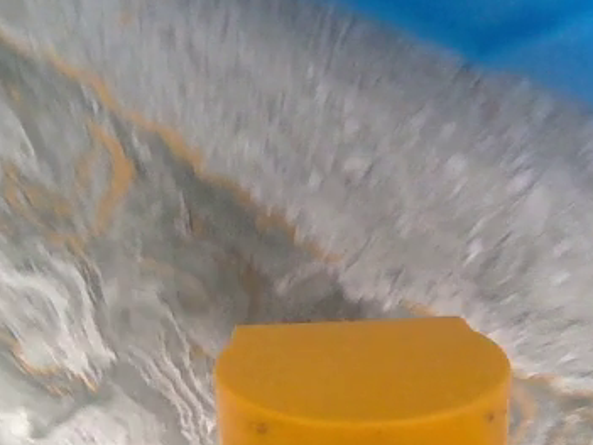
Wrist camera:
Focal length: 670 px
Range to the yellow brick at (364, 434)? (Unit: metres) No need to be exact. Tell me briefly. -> The yellow brick at (364, 434) appears at a camera distance of 0.06 m.
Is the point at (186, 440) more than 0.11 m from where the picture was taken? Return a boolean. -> true
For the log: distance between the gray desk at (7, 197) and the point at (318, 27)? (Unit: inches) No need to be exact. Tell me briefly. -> The distance separating the gray desk at (7, 197) and the point at (318, 27) is roughly 3 in.
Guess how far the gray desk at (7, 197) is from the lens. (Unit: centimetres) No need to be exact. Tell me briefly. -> Measured from the camera, the gray desk at (7, 197) is 14 cm away.
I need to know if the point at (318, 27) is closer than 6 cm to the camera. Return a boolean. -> false
